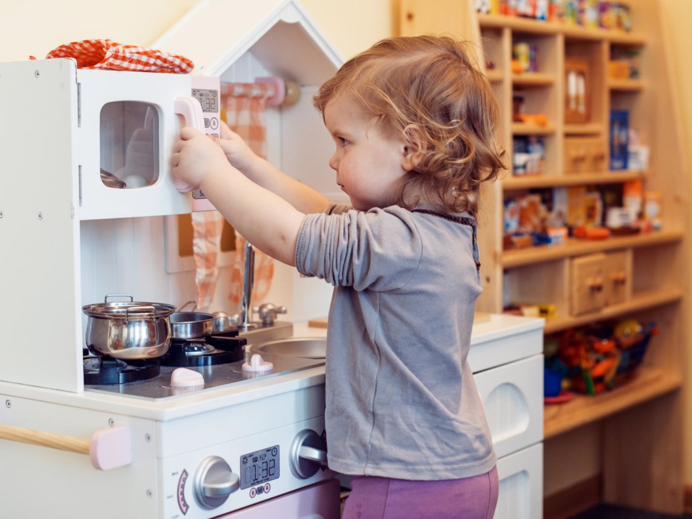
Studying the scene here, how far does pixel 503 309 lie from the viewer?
2.49 meters

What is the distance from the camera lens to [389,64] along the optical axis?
121cm

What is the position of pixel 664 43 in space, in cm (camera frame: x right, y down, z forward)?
(105, -71, 288)

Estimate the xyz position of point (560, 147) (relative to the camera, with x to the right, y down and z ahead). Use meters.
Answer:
(0.62, -0.32, 2.52)

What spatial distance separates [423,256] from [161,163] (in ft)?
1.35

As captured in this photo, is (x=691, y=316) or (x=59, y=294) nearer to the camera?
(x=59, y=294)

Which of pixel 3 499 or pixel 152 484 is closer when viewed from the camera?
pixel 152 484

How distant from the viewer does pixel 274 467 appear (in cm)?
124

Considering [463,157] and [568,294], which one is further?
[568,294]

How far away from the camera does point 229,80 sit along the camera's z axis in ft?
5.88

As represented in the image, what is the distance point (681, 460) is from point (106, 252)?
224 cm

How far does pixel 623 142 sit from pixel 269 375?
6.82 ft

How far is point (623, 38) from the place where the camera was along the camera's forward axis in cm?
281

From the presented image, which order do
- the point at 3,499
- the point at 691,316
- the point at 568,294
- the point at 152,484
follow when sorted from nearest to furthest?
the point at 152,484 → the point at 3,499 → the point at 568,294 → the point at 691,316

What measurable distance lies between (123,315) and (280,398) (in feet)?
0.82

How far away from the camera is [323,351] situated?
1.69 m

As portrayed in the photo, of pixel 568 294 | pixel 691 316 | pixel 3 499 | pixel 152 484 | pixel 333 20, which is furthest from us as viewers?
pixel 691 316

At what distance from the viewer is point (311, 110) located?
1883 millimetres

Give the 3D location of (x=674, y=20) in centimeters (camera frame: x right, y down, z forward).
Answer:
(112, -82, 298)

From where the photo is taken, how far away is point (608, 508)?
3.08 m

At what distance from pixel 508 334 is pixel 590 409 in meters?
0.93

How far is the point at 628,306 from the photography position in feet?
8.86

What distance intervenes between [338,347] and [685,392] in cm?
210
